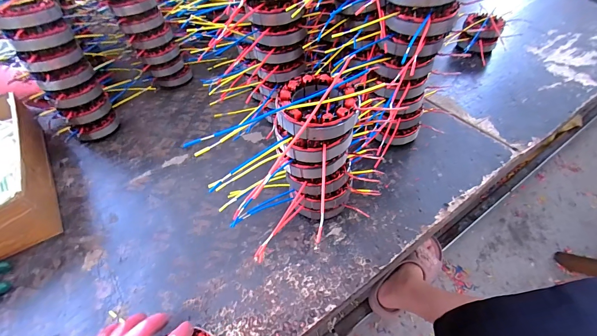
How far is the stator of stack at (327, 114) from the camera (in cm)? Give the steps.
Opposite edges: (276, 105), (356, 105)
True span ≈ 8.5 cm
Apparent span = 356 - 276 = 80 px
Focal length ≈ 290 px
Depth = focal length · true span / apparent span = 290 · 8.5 / 80 = 30.8 cm
